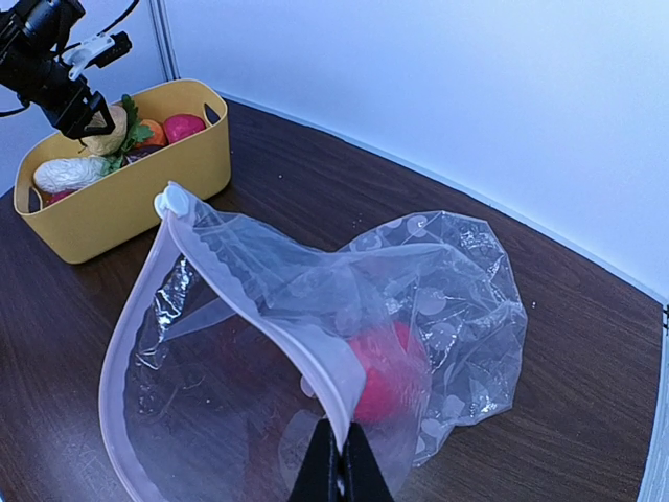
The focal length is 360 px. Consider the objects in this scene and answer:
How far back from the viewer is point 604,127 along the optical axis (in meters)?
0.337

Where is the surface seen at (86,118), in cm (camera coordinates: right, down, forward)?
(-31.5, -16.2, 34.2)

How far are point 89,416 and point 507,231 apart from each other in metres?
0.559

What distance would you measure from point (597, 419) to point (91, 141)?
0.724m

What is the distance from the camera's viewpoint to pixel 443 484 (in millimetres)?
258

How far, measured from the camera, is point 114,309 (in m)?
0.358

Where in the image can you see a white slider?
[169,200]

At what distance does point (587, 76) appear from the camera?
1.031 ft

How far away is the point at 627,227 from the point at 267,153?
1.845 feet

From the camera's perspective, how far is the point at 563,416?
0.291 m

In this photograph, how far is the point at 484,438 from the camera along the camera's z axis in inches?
11.17

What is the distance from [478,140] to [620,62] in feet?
0.763

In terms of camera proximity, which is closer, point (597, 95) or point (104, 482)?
point (104, 482)

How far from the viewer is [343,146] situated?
564mm

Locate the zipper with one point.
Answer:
(256,307)

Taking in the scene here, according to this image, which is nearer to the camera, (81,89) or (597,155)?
(81,89)

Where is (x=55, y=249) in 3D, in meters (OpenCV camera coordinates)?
(-0.362, 0.001, 0.352)

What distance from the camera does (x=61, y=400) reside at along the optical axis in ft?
0.916

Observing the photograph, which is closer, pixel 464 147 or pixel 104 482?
pixel 104 482
